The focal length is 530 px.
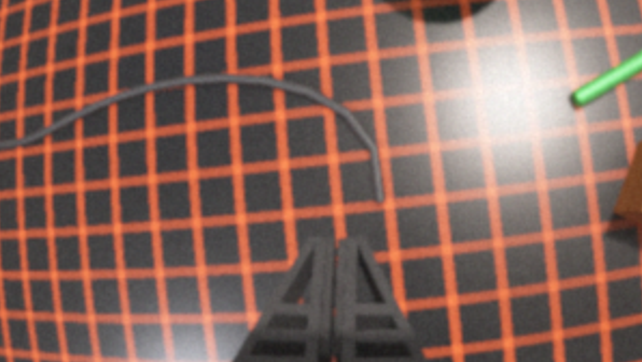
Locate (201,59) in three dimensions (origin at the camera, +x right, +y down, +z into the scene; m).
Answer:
(-0.052, -0.051, 0.219)

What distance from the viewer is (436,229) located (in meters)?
0.20

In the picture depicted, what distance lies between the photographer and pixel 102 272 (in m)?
0.22

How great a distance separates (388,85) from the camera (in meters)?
0.20

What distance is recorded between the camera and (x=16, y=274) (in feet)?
0.76

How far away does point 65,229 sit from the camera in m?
0.23

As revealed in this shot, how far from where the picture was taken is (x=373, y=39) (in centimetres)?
20.6

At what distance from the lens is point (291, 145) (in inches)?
8.22

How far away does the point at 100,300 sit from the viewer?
22.2cm

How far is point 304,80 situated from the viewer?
0.688 ft
